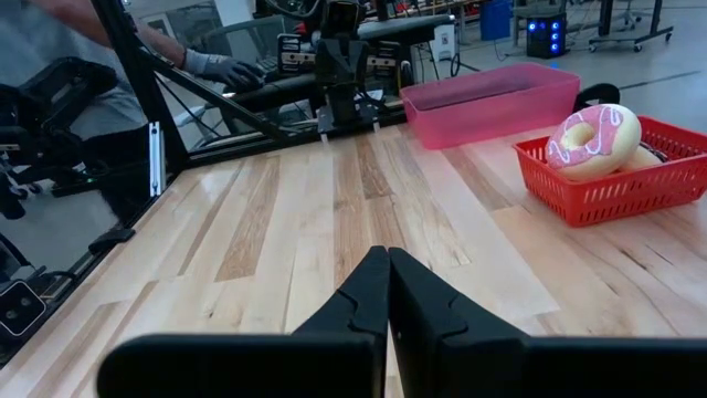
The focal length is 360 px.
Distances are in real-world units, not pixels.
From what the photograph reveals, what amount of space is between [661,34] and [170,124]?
5.858m

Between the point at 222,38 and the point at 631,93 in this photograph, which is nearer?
the point at 222,38

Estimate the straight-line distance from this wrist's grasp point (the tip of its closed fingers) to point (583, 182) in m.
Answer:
0.285

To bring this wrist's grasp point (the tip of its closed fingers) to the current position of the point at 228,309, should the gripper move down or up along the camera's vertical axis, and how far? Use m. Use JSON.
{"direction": "down", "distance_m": 0.085}

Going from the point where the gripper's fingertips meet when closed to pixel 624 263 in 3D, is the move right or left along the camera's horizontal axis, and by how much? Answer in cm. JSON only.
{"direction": "right", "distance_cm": 21.7}

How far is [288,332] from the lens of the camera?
0.307 m

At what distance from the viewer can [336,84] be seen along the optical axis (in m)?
0.697

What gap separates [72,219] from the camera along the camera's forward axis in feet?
2.083

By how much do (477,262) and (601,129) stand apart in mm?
169

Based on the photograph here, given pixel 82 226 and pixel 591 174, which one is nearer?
pixel 591 174

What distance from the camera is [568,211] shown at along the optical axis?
13.39 inches

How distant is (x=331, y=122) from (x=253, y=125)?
0.159 m

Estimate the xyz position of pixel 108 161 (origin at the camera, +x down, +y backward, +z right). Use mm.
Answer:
(-89, -797, -550)

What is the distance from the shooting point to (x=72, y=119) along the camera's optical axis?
0.748 m

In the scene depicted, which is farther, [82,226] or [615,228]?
[82,226]

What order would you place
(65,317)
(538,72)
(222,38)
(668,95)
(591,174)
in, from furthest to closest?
(668,95) > (222,38) > (538,72) > (65,317) > (591,174)

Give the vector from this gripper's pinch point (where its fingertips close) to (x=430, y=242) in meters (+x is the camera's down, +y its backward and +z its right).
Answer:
(0.024, -0.265, 0.069)

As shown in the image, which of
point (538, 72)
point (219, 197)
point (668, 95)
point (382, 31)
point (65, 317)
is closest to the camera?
point (65, 317)

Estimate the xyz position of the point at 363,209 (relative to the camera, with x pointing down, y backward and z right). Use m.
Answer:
(0.010, -0.461, 0.013)

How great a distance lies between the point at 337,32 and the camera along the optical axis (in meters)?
0.525

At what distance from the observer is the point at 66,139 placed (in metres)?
0.717

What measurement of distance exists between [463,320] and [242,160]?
72.3 cm

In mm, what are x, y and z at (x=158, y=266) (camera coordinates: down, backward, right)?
(80, -438, -240)

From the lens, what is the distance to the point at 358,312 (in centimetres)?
6.6

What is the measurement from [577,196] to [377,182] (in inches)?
10.21

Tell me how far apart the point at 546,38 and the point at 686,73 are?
2043 millimetres

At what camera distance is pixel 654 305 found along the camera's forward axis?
0.258 m
